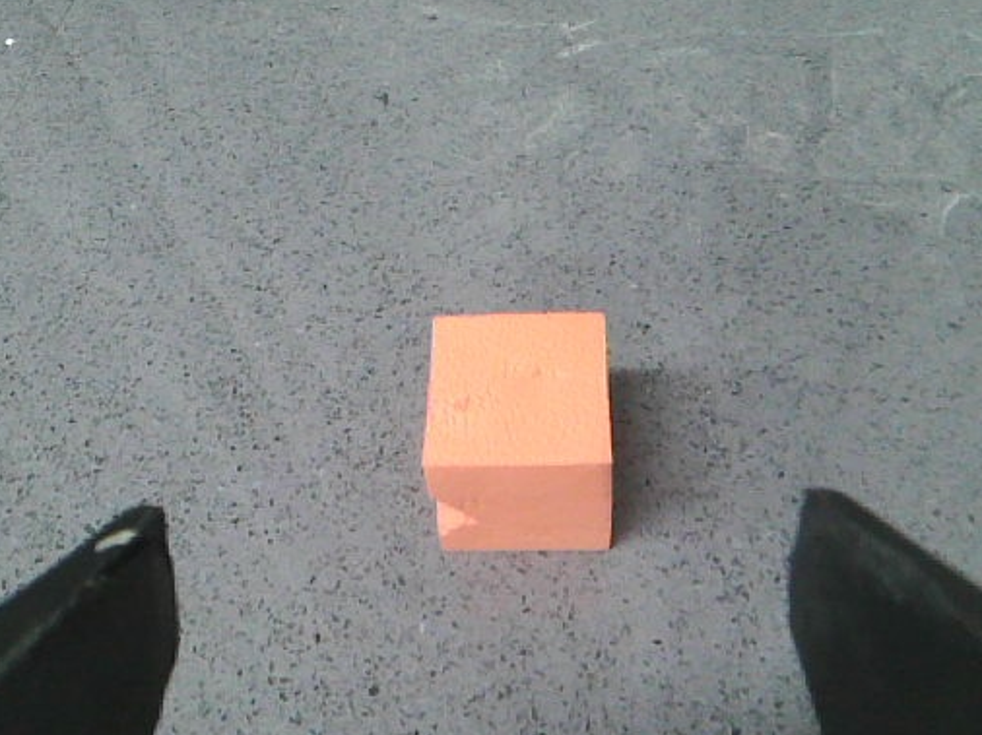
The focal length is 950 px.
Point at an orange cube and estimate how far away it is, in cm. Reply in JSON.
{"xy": [517, 423], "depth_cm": 29.8}
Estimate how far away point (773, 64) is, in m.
0.496
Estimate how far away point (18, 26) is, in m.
0.574
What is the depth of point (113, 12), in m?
0.575
